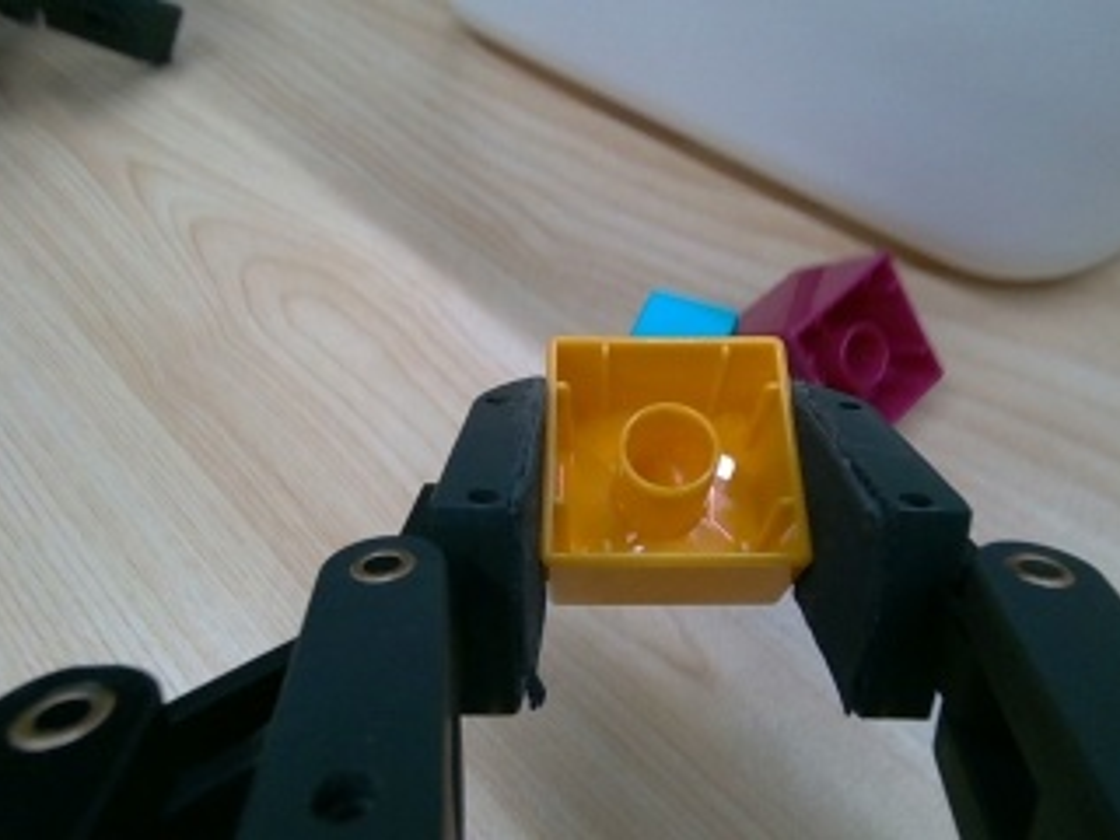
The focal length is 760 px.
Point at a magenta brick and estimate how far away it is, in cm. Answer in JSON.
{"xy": [838, 313], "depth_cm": 16.2}
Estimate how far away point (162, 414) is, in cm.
19.3
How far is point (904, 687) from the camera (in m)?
0.078
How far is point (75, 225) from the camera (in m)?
0.241
